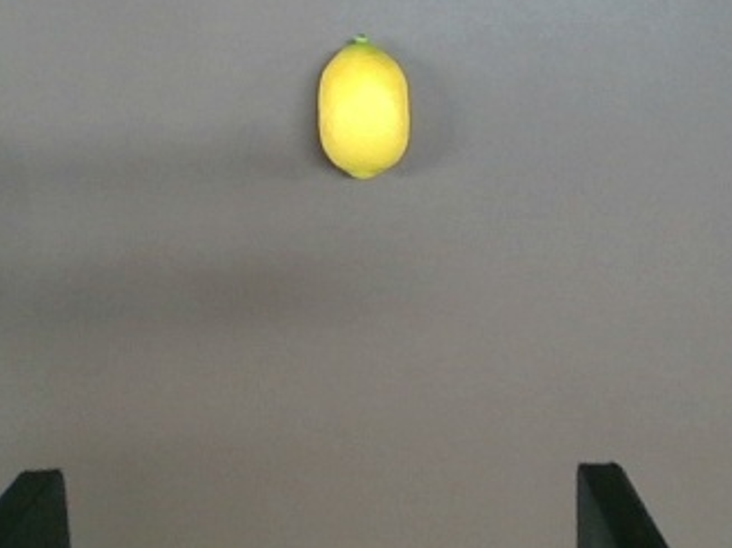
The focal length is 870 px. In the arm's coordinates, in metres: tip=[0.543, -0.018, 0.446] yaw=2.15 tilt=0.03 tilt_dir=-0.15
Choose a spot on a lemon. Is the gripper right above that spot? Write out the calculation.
Lemon: pixel (363, 104)
Going straight down, the gripper lands at: (370, 169)
Offset right in the image ≈ -0.003 m
Offset up in the image ≈ 0.044 m
Image right, in the arm's axes = (cos(yaw), sin(yaw)) = (cos(2.15), sin(2.15)) = (-0.547, 0.837)
Image up, in the arm's axes = (-sin(yaw), cos(yaw)) = (-0.837, -0.547)
Move = offset right × image right + offset up × image up = -0.003 × (-0.547, 0.837) + 0.044 × (-0.837, -0.547) = (-0.035, -0.027) m
New position = tip + move = (0.543, -0.018) + (-0.035, -0.027) = (0.508, -0.045) m
Distance to move = √((-0.035)² + (-0.027)²) = 0.044 m
Lined up (within 0.02 m)? 0.044 ≥ 0.02, so no
